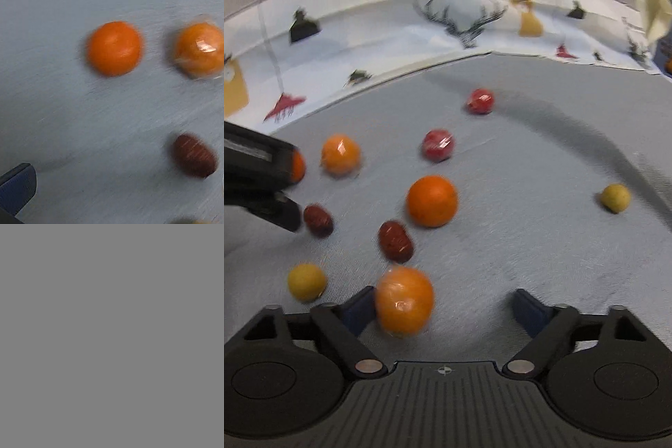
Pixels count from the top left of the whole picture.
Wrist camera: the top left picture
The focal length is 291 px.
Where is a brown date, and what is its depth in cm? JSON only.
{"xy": [194, 155], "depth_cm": 17.4}
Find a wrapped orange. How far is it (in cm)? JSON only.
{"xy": [202, 50], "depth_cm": 18.6}
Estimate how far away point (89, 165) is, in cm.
17.9
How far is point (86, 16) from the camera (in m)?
0.218
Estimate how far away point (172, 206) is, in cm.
17.3
